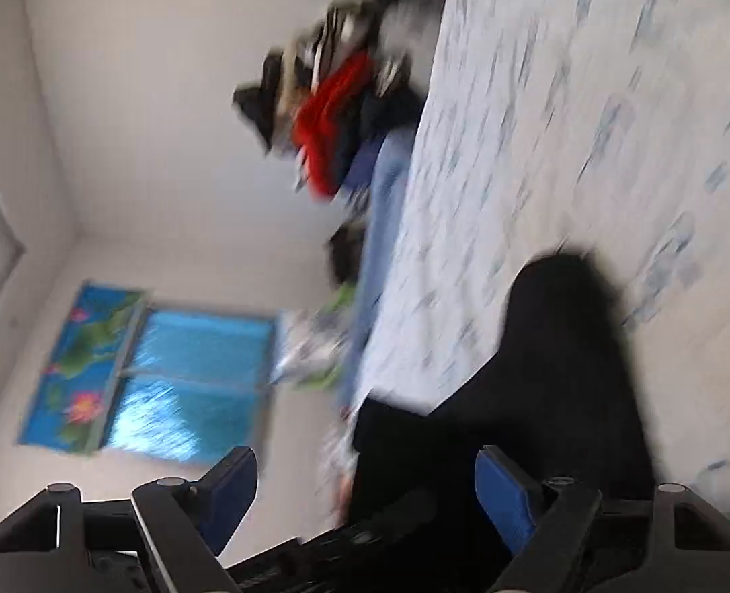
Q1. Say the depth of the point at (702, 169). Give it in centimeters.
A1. roughly 10.7 centimeters

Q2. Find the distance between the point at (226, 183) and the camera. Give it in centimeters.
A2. roughly 306.7 centimeters

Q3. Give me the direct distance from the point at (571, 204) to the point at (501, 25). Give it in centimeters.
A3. roughly 18.1 centimeters

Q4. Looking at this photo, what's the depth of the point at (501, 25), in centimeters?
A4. roughly 29.8 centimeters

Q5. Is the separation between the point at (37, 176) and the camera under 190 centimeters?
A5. nope

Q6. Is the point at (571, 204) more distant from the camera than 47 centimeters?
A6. nope

